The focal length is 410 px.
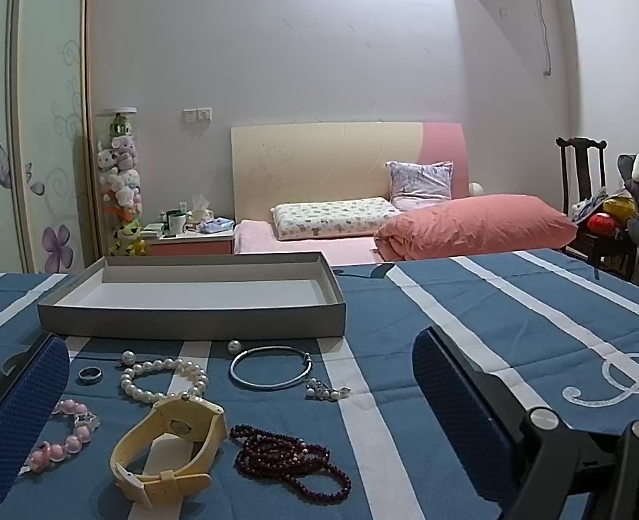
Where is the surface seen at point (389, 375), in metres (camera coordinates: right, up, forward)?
(0.060, -0.096, 0.336)

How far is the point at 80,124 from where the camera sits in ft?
6.660

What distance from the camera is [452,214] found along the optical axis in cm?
142.6

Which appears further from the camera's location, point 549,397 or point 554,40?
point 554,40

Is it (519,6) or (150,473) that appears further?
(519,6)

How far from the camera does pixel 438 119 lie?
2.496m

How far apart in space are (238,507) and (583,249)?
94.42 inches

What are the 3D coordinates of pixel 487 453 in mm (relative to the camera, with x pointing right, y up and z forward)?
(36, -40, 74)

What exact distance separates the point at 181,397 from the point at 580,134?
10.982 ft

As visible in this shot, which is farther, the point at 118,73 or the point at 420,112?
the point at 420,112

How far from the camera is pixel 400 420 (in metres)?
0.276

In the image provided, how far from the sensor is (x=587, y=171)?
2.262 m

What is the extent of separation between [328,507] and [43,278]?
0.575 meters

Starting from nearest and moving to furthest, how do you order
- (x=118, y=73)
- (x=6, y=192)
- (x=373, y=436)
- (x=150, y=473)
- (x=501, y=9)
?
1. (x=150, y=473)
2. (x=373, y=436)
3. (x=6, y=192)
4. (x=118, y=73)
5. (x=501, y=9)

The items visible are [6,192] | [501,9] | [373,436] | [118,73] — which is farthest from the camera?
[501,9]

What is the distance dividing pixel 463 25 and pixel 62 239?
2.816 metres

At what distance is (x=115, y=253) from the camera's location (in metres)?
2.154

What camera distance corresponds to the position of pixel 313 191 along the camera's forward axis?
2.394 m

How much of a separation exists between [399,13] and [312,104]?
0.864m

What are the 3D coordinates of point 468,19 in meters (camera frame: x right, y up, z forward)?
(1.104, 1.576, 2.380)

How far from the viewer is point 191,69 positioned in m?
2.171

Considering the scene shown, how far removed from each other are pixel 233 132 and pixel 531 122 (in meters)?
2.112

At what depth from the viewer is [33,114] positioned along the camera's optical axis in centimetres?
146.9
